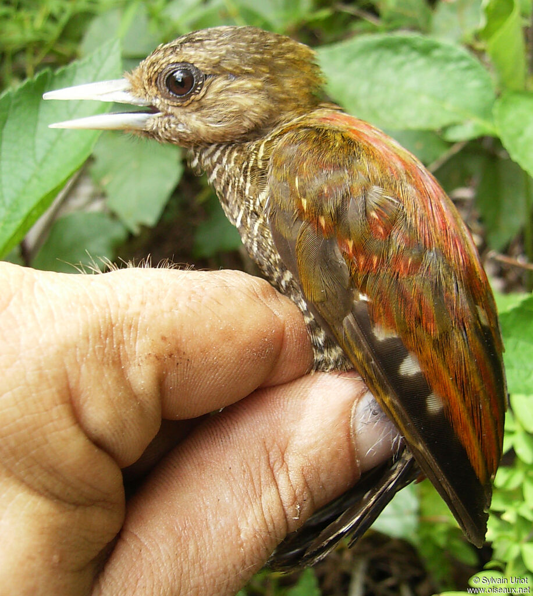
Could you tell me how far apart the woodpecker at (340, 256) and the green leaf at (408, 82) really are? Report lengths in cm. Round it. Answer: 9 centimeters
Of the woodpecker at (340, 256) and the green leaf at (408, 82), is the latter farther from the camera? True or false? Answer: True
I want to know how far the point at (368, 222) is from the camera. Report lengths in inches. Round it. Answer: 8 inches
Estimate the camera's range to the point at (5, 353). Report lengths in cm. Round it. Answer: 16 centimeters
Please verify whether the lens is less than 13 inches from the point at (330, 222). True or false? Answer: True
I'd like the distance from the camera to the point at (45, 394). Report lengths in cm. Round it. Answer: 16 centimeters
